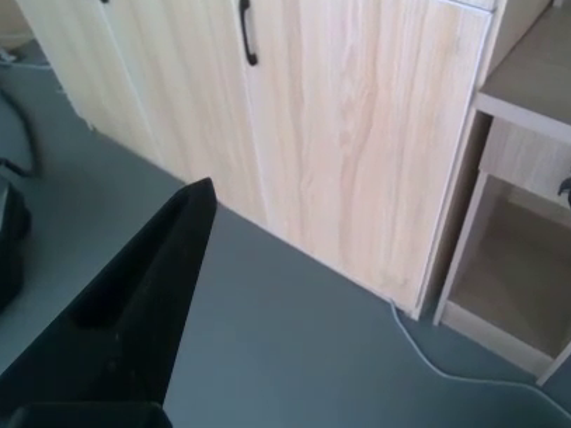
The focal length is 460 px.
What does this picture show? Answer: It shows a tilted view of light wood-grain furniture with dark handles standing on a grey floor, with a black gripper part in the lower left and a pale cable on the floor at the right.
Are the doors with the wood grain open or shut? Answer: They are shut.
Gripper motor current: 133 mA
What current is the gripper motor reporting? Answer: The gripper motor is reporting 133 mA.
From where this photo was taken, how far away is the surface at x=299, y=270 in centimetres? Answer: The camera is 117.3 centimeters from the surface at x=299, y=270.
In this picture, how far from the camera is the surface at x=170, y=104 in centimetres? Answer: Roughly 107.9 centimeters from the viewpoint.
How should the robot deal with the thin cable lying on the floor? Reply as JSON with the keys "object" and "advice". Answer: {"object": "thin cable", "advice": "Avoid rolling over it or pulling on it; if it must be moved, lift it gently and lay it aside."}
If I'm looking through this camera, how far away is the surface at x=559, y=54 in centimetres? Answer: Close to 61.6 centimeters.
